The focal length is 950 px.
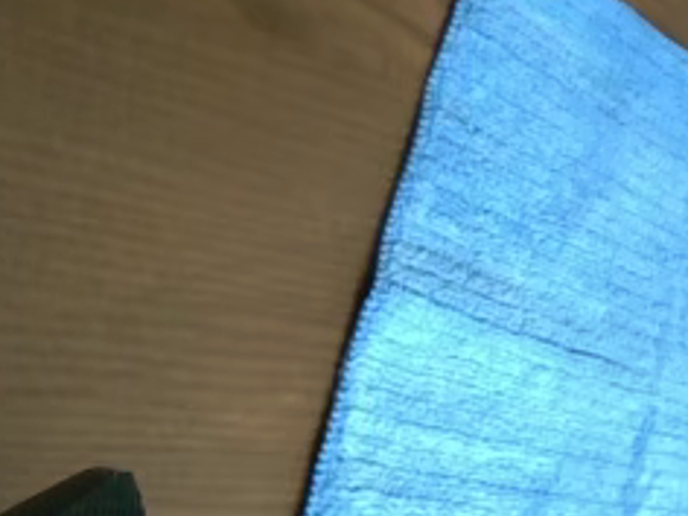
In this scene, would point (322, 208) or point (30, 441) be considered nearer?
point (30, 441)

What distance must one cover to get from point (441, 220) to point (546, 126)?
5.8cm

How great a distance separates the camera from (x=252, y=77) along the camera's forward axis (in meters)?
0.261

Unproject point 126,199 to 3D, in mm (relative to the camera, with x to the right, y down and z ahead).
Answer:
(-50, -14, 244)

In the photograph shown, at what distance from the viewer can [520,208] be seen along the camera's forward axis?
32.3cm

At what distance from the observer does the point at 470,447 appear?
0.313 m

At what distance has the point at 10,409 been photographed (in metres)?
0.232

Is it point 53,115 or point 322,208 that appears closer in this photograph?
point 53,115

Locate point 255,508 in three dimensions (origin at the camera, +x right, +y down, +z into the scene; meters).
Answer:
(-0.021, 0.066, 0.270)

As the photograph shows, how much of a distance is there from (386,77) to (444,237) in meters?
0.054

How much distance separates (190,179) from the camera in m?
0.253

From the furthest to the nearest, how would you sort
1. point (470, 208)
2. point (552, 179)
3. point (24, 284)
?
point (552, 179)
point (470, 208)
point (24, 284)

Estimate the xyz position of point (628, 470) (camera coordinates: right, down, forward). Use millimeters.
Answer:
(112, 85, 365)

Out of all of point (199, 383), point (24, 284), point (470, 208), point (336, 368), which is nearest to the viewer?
point (24, 284)

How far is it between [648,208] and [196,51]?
0.197m

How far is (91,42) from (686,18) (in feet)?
0.832

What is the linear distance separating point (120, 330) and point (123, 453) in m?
0.029

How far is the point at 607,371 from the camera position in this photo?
355 mm

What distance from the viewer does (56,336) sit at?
237 mm

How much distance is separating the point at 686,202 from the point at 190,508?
0.762ft

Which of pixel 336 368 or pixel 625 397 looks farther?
pixel 625 397

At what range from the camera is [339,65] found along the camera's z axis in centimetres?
27.6

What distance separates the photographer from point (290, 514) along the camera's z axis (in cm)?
27.7
